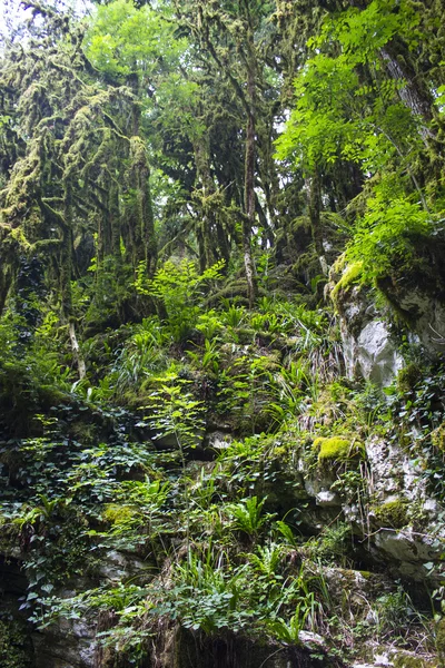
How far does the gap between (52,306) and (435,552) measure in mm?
8483

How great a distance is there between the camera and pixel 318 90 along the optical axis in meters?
5.13

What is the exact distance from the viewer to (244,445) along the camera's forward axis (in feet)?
18.9

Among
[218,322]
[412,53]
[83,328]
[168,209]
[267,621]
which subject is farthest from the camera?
[168,209]

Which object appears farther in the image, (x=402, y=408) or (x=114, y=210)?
(x=114, y=210)

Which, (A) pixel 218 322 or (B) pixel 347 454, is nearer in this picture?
(B) pixel 347 454

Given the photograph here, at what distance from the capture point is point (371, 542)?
429 cm

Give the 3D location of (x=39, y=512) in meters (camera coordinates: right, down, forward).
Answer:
(-1.84, 1.80, 4.77)

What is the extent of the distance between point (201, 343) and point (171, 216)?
5.53 m

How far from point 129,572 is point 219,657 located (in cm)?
125

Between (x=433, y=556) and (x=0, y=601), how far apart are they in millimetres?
3987

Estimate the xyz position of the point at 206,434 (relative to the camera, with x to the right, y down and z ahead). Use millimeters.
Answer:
(-227, 1417, 6668)

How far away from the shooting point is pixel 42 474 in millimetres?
5371

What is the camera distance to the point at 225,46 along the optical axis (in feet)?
37.0

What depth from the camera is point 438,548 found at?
3604 millimetres

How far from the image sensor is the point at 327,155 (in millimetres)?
5449

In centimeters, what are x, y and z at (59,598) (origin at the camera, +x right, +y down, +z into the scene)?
(-145, 234, 420)

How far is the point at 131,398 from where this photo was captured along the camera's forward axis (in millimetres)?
7012

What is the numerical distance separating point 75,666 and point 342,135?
5.84 meters

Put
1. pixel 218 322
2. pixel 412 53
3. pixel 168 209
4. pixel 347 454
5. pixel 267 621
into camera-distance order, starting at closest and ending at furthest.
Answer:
pixel 267 621 → pixel 347 454 → pixel 412 53 → pixel 218 322 → pixel 168 209

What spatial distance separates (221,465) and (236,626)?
86.3 inches

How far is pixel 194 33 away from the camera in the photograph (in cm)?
931

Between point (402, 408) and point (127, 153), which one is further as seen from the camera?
point (127, 153)
